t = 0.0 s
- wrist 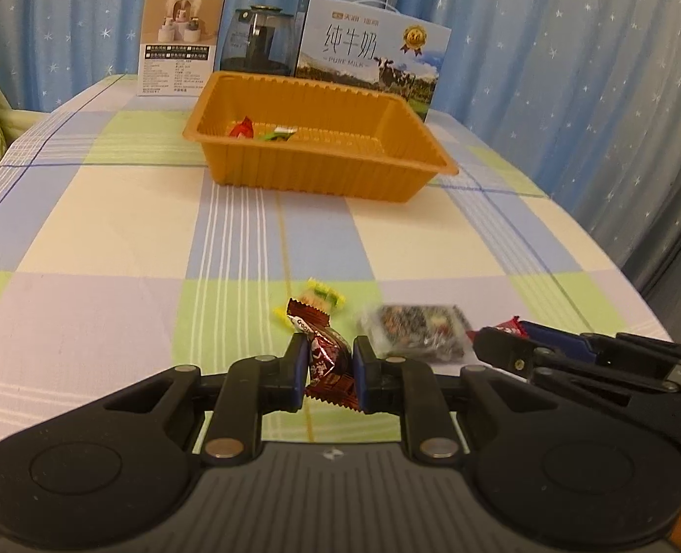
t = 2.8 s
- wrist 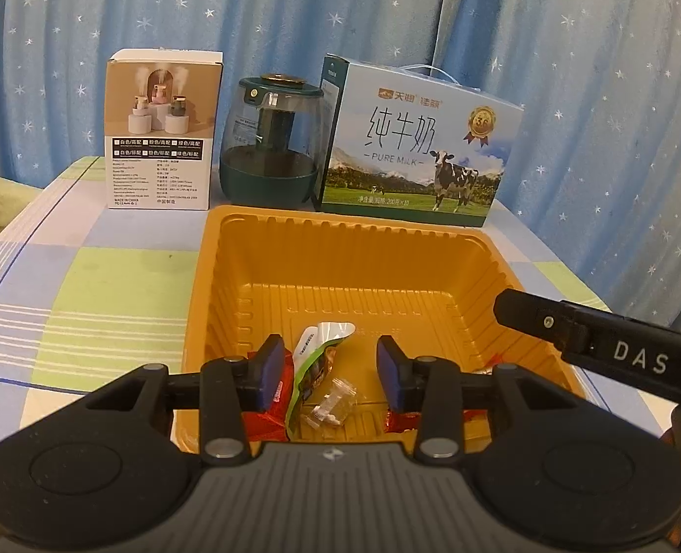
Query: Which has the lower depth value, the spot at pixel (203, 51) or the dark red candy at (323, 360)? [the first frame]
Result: The dark red candy at (323, 360)
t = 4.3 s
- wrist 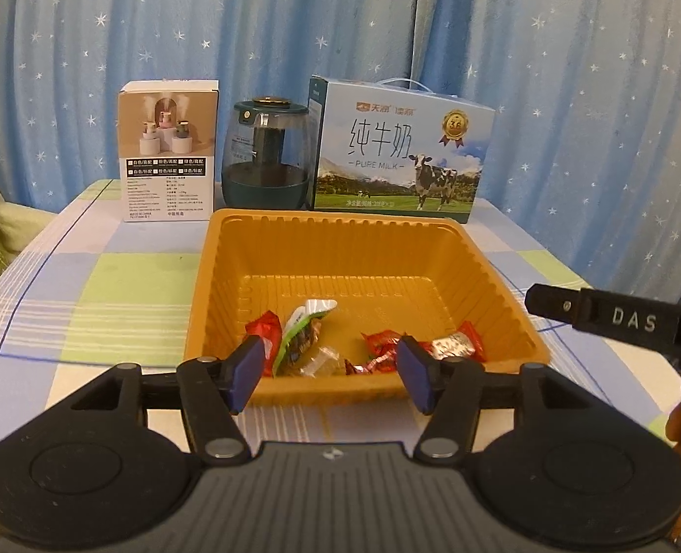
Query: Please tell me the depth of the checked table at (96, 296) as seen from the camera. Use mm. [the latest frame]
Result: Roughly 318 millimetres
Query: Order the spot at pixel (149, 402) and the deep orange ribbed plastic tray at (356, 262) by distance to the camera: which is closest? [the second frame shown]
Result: The spot at pixel (149, 402)
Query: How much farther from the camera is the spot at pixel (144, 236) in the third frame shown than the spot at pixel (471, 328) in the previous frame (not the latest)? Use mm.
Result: 83 millimetres
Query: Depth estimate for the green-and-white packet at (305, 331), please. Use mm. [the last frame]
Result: Roughly 301 millimetres
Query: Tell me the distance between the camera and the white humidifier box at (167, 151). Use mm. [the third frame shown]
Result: Roughly 422 millimetres
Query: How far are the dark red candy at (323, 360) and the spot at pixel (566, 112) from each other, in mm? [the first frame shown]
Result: Roughly 1047 millimetres
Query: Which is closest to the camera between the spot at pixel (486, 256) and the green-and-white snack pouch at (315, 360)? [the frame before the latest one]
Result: The green-and-white snack pouch at (315, 360)
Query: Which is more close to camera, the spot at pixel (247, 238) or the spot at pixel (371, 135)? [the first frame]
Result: The spot at pixel (247, 238)
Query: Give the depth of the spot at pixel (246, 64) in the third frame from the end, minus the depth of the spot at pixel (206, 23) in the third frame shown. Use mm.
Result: -82 millimetres
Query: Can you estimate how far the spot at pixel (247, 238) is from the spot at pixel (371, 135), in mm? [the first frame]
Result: Roughly 297 millimetres
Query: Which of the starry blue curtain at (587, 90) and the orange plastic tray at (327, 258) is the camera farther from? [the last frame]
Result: The starry blue curtain
